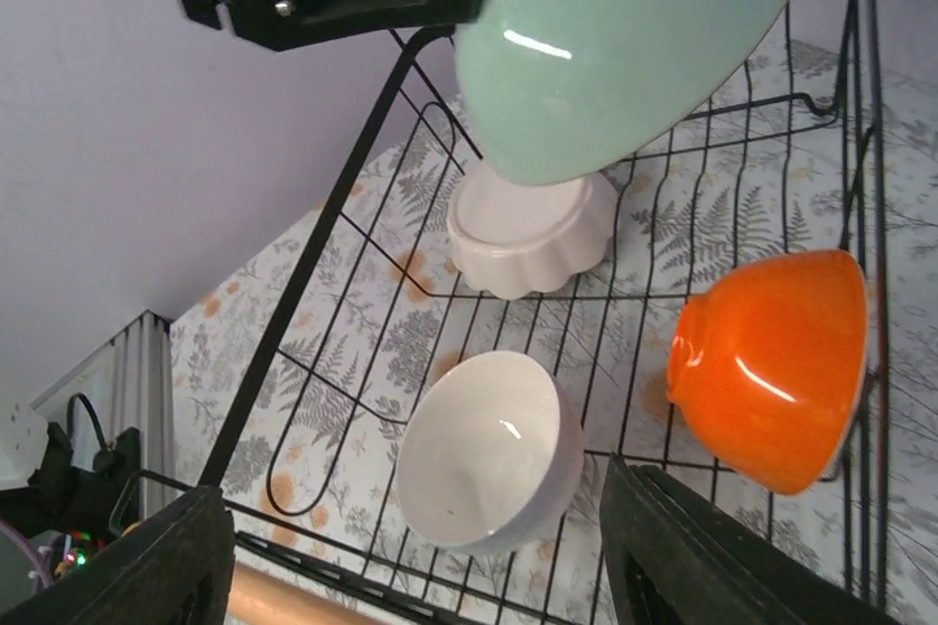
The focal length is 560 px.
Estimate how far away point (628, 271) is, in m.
0.428
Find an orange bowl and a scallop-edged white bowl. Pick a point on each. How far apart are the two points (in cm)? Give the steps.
Orange bowl: pixel (770, 341), depth: about 24.5 cm
Scallop-edged white bowl: pixel (532, 233), depth: about 41.1 cm
Difference in the image plane: about 9.9 cm
Depth difference = 41.1 - 24.5 = 16.6 cm
Distance = sqrt(difference in the image plane^2 + depth difference^2) = sqrt(9.9^2 + 16.6^2) = 19.3 cm
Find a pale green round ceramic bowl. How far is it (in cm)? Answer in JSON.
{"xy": [585, 72], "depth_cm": 17.1}
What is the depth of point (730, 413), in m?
0.249
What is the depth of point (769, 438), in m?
0.237
